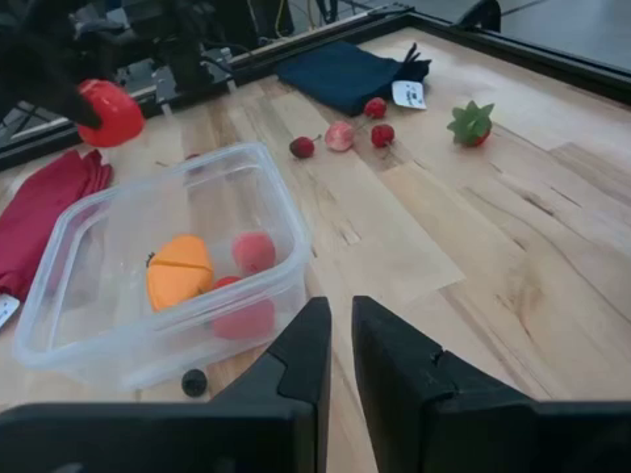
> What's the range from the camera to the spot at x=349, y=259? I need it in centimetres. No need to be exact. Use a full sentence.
Measured from the camera, the spot at x=349, y=259 is 32 cm away.
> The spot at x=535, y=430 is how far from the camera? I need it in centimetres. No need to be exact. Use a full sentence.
The z-distance from the camera to the spot at x=535, y=430 is 4 cm.
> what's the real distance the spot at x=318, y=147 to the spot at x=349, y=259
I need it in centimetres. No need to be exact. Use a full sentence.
A string stretched from the spot at x=318, y=147 to the spot at x=349, y=259 would measure 18 cm.
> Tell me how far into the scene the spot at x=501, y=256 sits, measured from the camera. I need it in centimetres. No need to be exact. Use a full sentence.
The distance from the camera to the spot at x=501, y=256 is 28 cm.
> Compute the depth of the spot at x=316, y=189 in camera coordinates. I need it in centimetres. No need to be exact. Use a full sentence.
The spot at x=316, y=189 sits 40 cm from the camera.
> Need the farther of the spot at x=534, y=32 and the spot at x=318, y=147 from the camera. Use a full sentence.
Seen from the camera, of the spot at x=534, y=32 and the spot at x=318, y=147 the further one is the spot at x=534, y=32.
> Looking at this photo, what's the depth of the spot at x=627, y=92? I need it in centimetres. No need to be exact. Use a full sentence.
By my estimate, the spot at x=627, y=92 is 39 cm from the camera.
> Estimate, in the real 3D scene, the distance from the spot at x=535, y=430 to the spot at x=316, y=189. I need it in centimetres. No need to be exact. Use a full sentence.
The segment joining the spot at x=535, y=430 and the spot at x=316, y=189 has a length of 36 cm.
